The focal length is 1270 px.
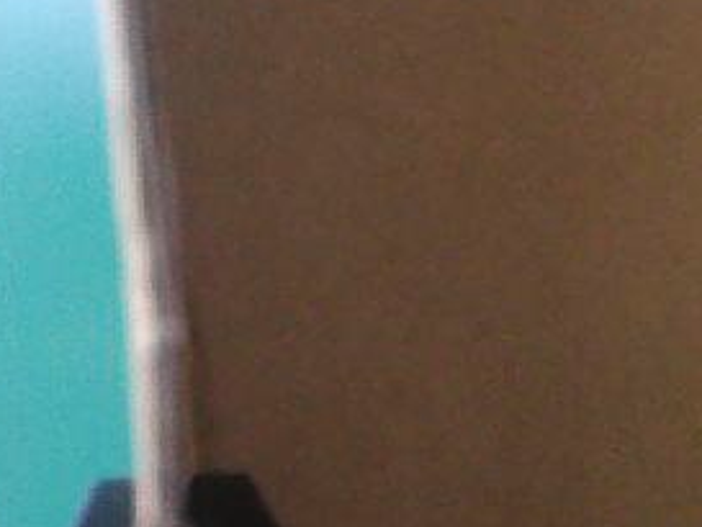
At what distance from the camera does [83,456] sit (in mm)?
487

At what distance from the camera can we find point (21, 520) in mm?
534

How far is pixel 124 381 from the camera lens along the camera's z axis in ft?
1.500

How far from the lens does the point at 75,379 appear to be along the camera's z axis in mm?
479

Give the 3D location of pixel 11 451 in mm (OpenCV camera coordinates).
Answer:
(-143, 80, 527)

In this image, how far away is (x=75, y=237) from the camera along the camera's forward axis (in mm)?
457

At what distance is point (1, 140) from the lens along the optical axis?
475mm

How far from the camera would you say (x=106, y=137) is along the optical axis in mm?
431

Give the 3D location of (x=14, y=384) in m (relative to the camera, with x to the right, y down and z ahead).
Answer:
(-0.138, 0.050, 0.513)

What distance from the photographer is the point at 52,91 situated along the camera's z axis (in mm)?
445

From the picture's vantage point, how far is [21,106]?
0.461 metres
